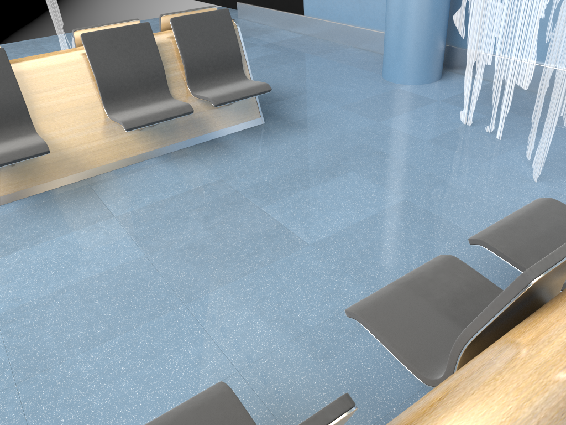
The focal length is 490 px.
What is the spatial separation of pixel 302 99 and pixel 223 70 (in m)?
0.98

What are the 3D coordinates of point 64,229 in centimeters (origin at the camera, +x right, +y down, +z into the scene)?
(-129, 10, 290)

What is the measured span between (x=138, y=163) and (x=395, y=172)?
1.85 meters

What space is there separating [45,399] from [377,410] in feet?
4.11

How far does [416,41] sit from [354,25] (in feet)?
5.46

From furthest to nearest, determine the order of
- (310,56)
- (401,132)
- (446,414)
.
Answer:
1. (310,56)
2. (401,132)
3. (446,414)

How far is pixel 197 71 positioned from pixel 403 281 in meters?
2.63

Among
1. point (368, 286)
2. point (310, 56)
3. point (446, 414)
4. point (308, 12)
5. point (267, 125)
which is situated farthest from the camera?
point (308, 12)

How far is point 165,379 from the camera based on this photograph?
193cm

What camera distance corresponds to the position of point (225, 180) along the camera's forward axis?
130 inches

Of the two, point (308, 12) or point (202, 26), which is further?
point (308, 12)

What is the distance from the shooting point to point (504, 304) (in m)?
1.07

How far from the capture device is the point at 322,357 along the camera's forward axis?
6.49 ft

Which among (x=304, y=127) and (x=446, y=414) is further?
(x=304, y=127)

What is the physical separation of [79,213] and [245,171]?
110 centimetres

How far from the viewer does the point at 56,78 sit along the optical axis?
328 centimetres

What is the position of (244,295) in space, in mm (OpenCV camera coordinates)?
(-185, 391, 2321)

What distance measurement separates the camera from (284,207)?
297 centimetres

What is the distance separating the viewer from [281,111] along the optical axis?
14.3 ft

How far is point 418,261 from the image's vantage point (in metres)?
2.46

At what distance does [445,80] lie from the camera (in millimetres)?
4824

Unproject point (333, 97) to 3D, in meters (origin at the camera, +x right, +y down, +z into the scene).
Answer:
(0.47, -1.08, 4.59)
